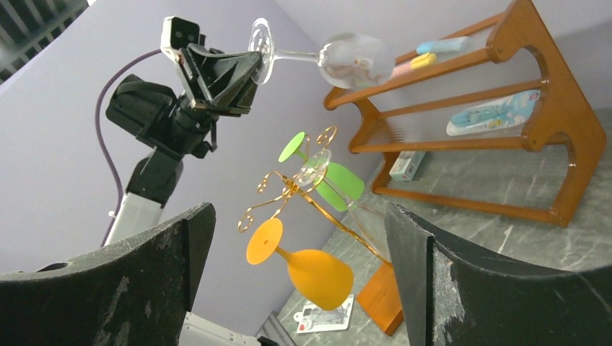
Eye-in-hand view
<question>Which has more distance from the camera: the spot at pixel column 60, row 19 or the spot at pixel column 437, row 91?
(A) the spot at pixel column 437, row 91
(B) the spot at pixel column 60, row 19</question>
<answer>B</answer>
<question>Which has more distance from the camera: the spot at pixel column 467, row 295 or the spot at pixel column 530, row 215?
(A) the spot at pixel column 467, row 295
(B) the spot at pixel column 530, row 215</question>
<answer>B</answer>
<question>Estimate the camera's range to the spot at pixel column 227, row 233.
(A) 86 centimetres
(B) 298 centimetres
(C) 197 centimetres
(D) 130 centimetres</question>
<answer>A</answer>
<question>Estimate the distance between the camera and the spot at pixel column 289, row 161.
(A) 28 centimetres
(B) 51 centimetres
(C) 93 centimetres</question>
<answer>C</answer>
